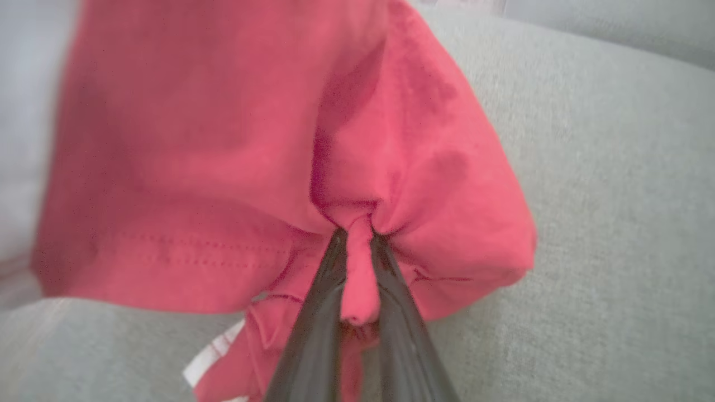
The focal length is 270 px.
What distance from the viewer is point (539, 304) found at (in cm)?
10.9

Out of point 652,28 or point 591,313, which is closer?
point 591,313

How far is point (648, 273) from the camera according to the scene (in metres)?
0.112

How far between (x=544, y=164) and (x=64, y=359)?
252 millimetres

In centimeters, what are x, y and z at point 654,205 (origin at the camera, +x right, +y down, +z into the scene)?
(14.7, -0.4, 12.8)

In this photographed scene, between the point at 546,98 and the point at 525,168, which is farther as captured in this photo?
the point at 546,98

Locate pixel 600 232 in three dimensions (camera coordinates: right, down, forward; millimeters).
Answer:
(112, 9, 122)

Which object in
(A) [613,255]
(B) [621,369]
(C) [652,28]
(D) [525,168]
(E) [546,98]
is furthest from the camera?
(C) [652,28]

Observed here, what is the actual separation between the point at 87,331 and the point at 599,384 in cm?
21.5

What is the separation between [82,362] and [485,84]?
268 millimetres

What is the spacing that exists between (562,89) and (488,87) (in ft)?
0.163

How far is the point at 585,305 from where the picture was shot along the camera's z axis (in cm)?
10.7

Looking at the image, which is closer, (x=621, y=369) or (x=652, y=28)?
(x=621, y=369)

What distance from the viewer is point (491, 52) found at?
20.6cm

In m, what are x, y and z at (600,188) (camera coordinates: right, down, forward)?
(0.123, -0.012, 0.134)

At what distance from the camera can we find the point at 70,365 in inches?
4.45

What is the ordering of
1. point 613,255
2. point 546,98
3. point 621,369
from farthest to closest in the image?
point 546,98, point 613,255, point 621,369

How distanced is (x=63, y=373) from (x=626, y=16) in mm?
640

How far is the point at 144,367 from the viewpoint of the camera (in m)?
0.108

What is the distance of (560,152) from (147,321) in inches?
8.78

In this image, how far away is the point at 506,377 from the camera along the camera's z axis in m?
0.097

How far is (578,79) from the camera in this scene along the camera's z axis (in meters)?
0.185

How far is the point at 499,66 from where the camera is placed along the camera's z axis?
0.638ft
